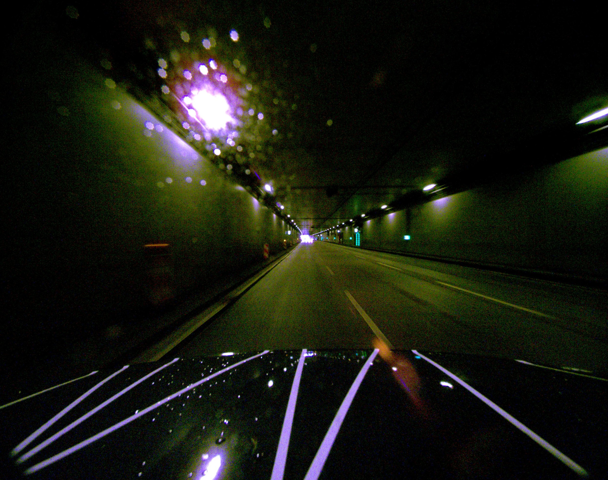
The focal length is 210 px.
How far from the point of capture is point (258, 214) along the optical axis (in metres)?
14.9

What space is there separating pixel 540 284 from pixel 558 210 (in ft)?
9.67

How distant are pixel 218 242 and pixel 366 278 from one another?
621 centimetres

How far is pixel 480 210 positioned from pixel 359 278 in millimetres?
7838

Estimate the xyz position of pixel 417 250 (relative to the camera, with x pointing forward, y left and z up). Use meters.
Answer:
(17.56, -9.25, -0.67)

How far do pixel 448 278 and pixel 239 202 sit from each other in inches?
396

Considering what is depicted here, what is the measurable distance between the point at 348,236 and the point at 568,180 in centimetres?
3987

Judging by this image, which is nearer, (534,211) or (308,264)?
(534,211)

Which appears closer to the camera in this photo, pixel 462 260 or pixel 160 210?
pixel 160 210

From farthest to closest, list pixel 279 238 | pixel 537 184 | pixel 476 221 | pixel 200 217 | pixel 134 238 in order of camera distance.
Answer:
pixel 279 238 → pixel 476 221 → pixel 537 184 → pixel 200 217 → pixel 134 238

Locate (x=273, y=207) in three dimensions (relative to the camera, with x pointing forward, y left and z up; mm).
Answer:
(20028, 2990, 3275)

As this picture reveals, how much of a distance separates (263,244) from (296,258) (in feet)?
11.4

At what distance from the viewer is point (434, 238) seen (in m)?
15.3

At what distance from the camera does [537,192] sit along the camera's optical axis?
27.7 feet

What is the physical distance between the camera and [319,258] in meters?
19.0

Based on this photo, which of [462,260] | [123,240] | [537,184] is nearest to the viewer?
[123,240]

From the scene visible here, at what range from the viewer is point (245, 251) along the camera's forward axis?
11.7 metres

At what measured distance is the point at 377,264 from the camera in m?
13.8

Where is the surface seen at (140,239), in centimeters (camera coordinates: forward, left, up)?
(433, 335, 5)

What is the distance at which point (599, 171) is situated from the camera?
6.66 meters

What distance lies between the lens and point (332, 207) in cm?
2261

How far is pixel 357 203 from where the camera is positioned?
20140 millimetres

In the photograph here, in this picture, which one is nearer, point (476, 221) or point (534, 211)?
point (534, 211)
